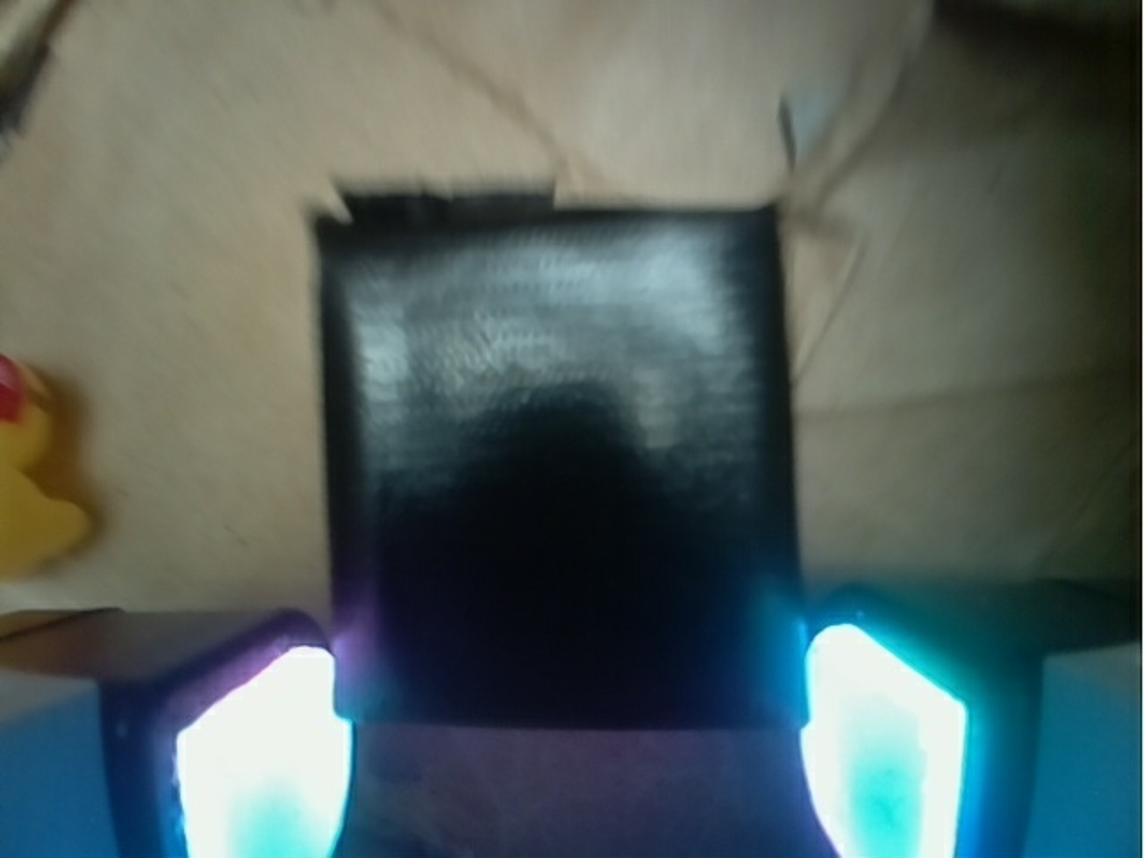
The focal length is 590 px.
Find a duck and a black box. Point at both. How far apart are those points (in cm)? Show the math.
Duck: pixel (25, 522), depth ≈ 7.5 cm
Black box: pixel (555, 465), depth ≈ 7.6 cm
Offset in the image plane ≈ 7.3 cm
Depth offset = 7.6 − 7.5 = 0.1 cm
Straight-line distance = √(offset in the image plane² + depth offset²) = √(7.3² + 0.1²) = 7.3 cm
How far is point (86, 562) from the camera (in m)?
0.085
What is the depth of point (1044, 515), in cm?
7.2
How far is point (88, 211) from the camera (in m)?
0.078
